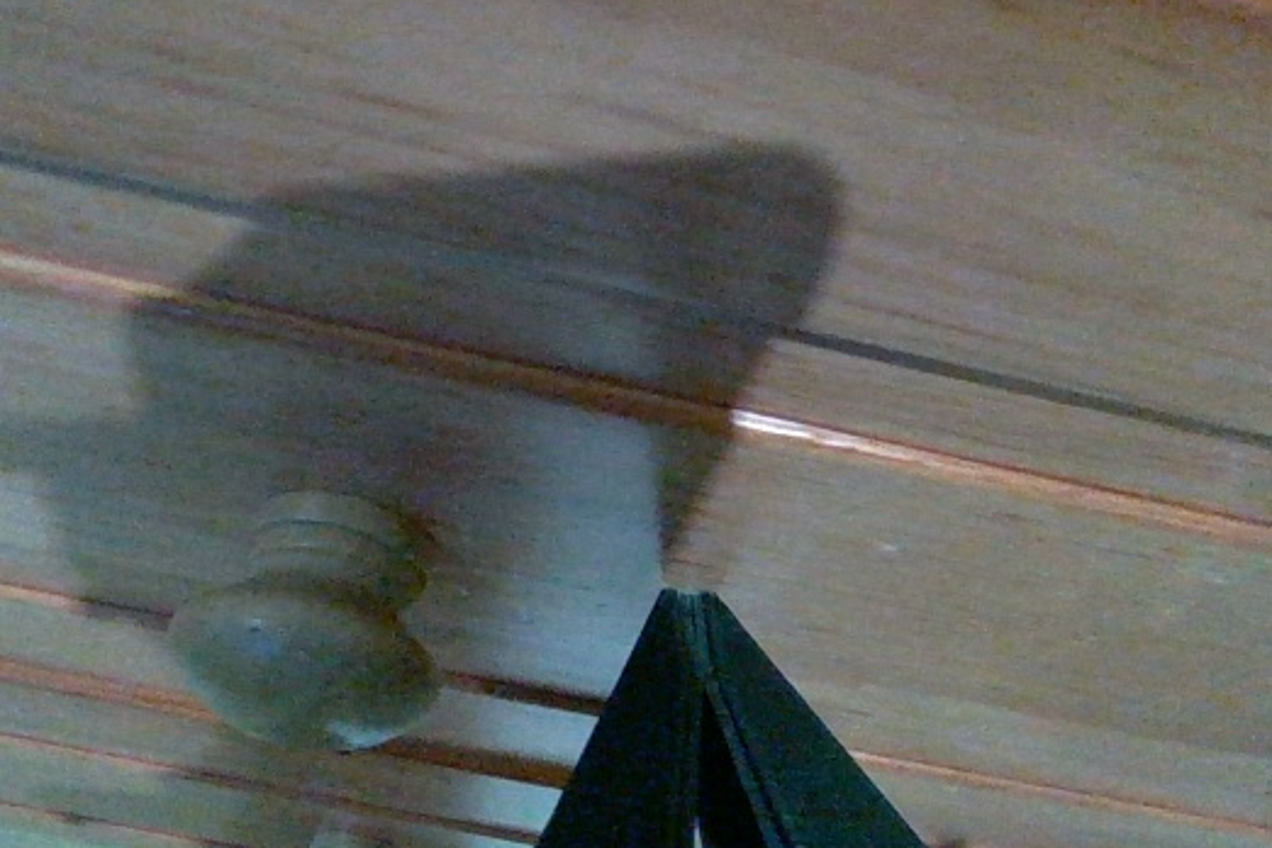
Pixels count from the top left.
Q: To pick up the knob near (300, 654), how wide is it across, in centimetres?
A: 2.3 centimetres
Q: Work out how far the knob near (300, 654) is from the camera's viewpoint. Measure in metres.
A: 0.082 metres or so.
